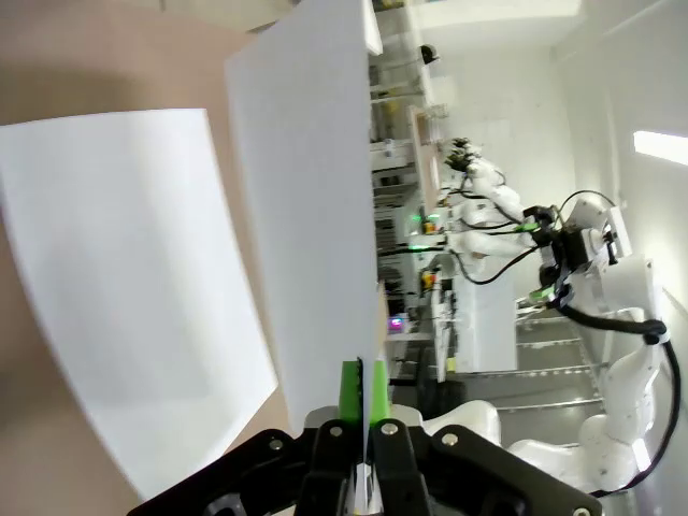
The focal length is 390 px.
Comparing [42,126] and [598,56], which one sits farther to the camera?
[598,56]

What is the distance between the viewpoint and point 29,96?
0.523ft

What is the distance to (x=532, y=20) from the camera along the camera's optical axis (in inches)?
109.94

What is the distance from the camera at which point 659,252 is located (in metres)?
2.325

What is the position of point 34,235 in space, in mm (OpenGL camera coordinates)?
(-174, 15, -170)

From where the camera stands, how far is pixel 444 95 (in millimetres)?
4065

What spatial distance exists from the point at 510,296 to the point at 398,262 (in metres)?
0.676

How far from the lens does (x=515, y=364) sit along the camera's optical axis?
6.257 ft

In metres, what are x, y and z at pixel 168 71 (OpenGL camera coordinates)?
(-0.147, 0.161, -0.277)

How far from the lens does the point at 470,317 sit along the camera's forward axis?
2.211 metres

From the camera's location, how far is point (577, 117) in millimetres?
3449

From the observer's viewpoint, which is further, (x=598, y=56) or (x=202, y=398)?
(x=598, y=56)

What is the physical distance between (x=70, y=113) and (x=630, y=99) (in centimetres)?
347.8

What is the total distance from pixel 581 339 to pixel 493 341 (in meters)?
2.791

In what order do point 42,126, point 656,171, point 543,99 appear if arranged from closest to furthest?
point 42,126, point 656,171, point 543,99

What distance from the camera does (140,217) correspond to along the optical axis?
0.252 metres

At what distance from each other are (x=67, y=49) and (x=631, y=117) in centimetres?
350.1

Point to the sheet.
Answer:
(312, 215)
